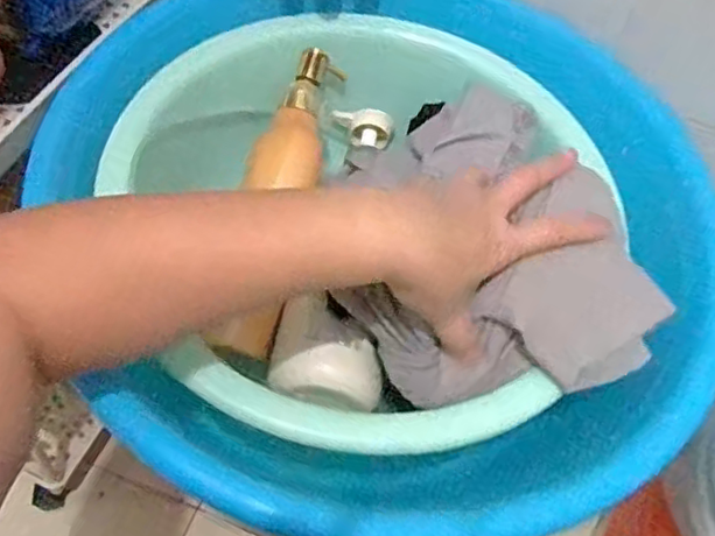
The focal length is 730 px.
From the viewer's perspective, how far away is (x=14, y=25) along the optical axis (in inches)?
21.23

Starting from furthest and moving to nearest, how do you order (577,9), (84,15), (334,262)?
(577,9) > (84,15) > (334,262)

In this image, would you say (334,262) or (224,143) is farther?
(224,143)

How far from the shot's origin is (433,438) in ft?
1.413

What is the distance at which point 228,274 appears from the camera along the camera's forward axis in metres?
0.339

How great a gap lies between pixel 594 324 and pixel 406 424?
12.6 cm

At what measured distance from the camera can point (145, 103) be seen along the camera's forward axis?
522 mm

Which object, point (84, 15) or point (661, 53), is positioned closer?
point (84, 15)

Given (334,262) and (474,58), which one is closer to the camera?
(334,262)

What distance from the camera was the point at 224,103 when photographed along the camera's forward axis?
57.2cm

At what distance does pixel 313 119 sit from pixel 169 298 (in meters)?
0.287

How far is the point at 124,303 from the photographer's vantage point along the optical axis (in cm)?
31.4

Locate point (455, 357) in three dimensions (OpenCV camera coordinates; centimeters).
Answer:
(5.9, 5.5, 46.4)

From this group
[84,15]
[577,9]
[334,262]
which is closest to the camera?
[334,262]

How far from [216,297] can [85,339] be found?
0.065 m

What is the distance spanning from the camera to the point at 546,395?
1.457 feet

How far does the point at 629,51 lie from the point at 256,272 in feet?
1.468

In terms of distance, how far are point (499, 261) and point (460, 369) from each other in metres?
0.078

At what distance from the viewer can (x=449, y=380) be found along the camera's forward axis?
46.5 cm

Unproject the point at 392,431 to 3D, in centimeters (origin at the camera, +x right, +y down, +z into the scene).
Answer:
(1.9, 9.6, 43.2)

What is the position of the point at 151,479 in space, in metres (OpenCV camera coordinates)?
(-0.251, 0.255, 0.858)

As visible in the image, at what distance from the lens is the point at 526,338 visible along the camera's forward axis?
43.9cm

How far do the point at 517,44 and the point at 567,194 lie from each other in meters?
0.181
